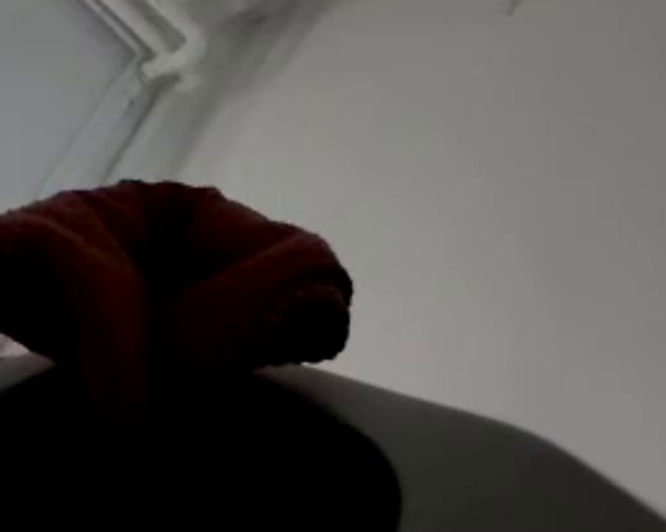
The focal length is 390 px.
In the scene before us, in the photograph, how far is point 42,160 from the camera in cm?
125.1

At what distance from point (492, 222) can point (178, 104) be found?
153.1cm

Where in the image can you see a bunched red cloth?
[160, 273]

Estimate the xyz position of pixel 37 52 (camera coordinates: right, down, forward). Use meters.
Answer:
(-1.177, -0.868, 1.119)

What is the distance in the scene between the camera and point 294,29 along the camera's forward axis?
71.59 inches

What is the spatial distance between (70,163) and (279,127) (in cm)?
90.5

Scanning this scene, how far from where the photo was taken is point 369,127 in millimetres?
1281

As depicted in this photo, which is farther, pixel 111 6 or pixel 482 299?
pixel 111 6

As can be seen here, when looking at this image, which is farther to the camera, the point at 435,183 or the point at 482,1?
the point at 482,1

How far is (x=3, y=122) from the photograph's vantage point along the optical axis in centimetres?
107.7

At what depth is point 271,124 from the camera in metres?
1.554

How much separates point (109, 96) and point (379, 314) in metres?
1.403

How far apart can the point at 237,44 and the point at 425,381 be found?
2064 millimetres

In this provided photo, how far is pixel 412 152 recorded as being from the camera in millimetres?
1154

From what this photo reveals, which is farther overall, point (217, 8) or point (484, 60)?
point (217, 8)

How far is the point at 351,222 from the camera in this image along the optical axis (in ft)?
3.849

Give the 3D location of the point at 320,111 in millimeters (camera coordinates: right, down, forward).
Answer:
(-22, -568, 1443)

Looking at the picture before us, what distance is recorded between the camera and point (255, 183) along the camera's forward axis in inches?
56.36
